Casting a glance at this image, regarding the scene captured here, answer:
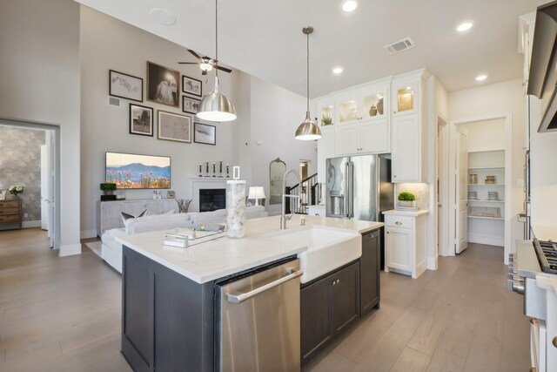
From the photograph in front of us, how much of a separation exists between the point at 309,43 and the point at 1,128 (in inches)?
329

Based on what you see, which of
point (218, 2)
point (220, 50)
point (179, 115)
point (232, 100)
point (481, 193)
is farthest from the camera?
point (232, 100)

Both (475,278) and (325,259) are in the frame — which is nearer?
(325,259)

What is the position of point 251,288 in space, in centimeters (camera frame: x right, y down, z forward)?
(-14, 53, 133)

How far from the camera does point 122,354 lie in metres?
1.99

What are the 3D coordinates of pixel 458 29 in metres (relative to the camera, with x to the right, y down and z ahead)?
(1.94, -1.69, 2.79)

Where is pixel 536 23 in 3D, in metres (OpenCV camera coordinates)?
(1.00, -0.63, 1.00)

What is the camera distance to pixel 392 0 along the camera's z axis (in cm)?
236

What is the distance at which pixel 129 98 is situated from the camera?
6.74 m

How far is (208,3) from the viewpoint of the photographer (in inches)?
94.3

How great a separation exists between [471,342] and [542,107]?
187 cm

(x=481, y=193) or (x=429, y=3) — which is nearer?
(x=429, y=3)

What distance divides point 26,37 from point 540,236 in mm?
7247

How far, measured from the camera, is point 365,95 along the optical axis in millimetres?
4379

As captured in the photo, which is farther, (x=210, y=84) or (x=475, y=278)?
(x=210, y=84)

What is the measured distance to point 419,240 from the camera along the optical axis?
382cm

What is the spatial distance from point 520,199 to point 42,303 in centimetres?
655

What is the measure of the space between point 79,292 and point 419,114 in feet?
16.7

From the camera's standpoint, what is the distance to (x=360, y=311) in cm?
235

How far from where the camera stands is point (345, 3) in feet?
7.89

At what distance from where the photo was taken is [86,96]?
20.0ft

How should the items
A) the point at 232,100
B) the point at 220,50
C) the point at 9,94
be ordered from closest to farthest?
the point at 220,50
the point at 9,94
the point at 232,100

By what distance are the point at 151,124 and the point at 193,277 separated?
7060 millimetres
